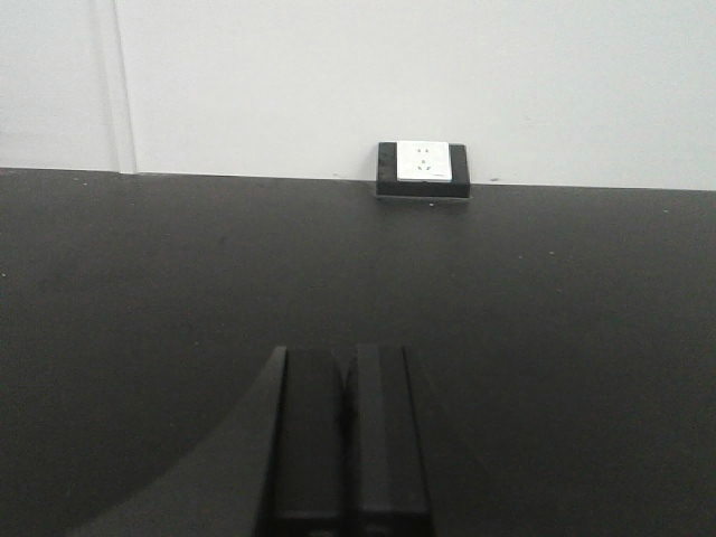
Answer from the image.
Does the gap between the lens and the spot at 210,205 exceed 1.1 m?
no
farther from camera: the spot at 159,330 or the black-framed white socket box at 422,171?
black-framed white socket box at 422,171
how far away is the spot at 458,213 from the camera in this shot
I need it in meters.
0.790
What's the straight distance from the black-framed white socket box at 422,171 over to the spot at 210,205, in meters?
0.324
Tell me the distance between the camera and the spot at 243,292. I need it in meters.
0.546
